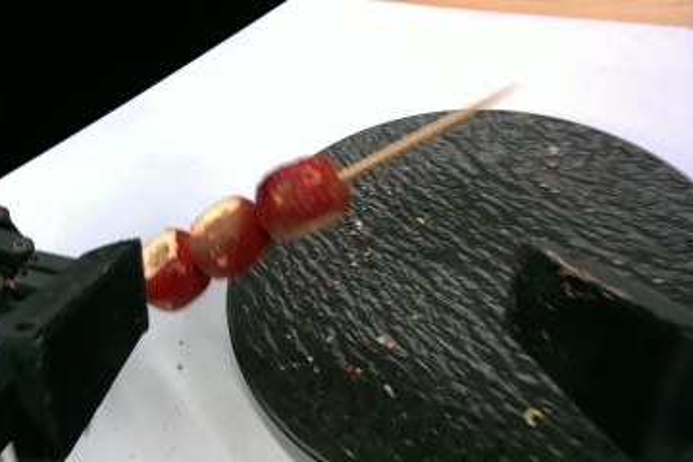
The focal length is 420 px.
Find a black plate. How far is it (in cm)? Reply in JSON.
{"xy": [524, 178], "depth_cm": 21.2}
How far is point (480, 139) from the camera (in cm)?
23.3
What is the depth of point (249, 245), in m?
0.138
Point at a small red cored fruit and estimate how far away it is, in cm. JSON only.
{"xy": [178, 282], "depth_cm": 14.4}
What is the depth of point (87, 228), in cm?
33.0
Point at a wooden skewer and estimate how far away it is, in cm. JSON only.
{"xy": [462, 114], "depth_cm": 23.8}
